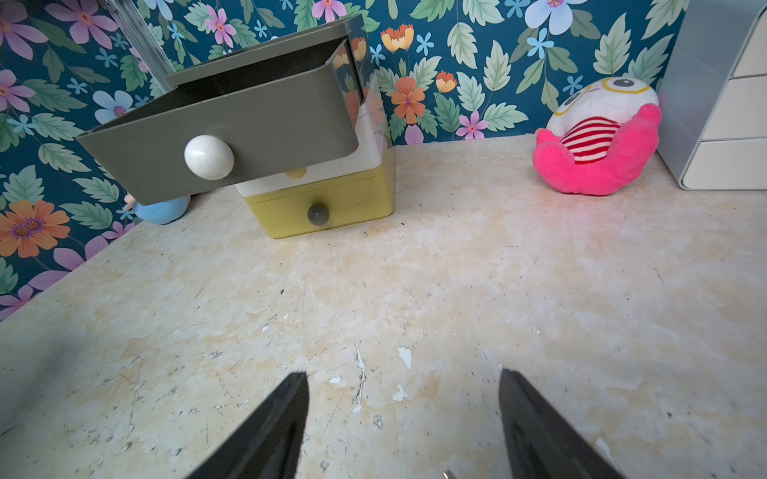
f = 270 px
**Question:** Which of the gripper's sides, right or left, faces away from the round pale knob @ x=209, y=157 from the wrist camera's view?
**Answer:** right

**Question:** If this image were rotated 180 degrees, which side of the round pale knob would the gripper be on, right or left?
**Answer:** left

